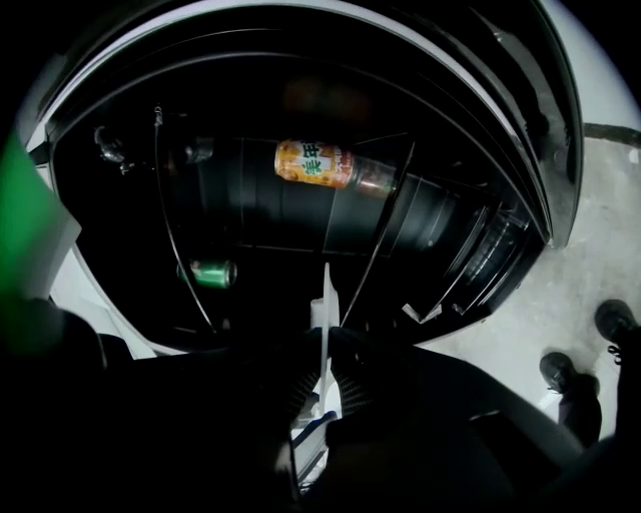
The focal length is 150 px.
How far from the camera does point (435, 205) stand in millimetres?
415

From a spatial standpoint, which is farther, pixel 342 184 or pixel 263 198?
pixel 263 198

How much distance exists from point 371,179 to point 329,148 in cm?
7.8

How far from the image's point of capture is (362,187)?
0.223m

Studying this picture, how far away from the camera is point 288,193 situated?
303mm

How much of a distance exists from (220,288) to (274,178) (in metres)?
0.244

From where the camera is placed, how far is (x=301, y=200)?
0.317m

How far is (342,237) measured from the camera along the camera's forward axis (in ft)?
1.242

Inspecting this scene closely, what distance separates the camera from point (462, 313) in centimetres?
35.0

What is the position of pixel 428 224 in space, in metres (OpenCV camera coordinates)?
(0.340, -0.105, 0.454)

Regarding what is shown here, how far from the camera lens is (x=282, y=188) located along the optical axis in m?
0.295

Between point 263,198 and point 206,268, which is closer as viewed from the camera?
point 206,268

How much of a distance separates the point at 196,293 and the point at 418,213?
54.4 cm

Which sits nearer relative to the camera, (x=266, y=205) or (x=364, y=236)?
(x=266, y=205)

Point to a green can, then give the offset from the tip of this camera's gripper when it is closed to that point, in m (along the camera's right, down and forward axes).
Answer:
(209, 273), offset (-0.218, -0.020, 0.139)

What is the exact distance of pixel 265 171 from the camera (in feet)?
0.877

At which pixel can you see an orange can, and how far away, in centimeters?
(325, 165), 18.9 centimeters

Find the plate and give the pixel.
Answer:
(325, 301)

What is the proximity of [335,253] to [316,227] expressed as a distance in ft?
0.290

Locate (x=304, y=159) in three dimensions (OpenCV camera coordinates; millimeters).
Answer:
(-30, -128, 181)
